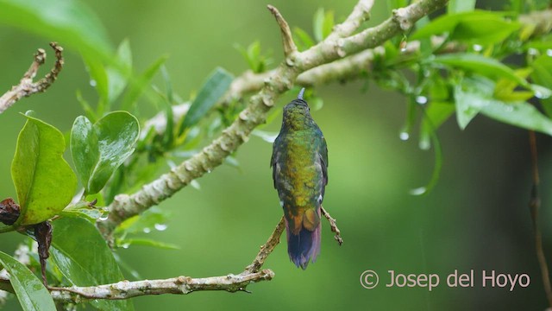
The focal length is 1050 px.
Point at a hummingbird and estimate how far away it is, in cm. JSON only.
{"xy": [301, 180], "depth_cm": 47.3}
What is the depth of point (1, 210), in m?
0.52
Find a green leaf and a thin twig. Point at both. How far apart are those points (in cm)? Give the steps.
Green leaf: pixel (41, 172), depth: about 51.0 cm
Thin twig: pixel (159, 286), depth: about 49.9 cm
Gap across the image: about 8.0 cm
Depth gap = 51.0 - 49.9 = 1.1 cm
Straight-line distance = sqrt(gap across the image^2 + depth gap^2) = sqrt(8.0^2 + 1.1^2) = 8.1 cm
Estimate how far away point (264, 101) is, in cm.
61.3
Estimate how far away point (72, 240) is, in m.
0.56
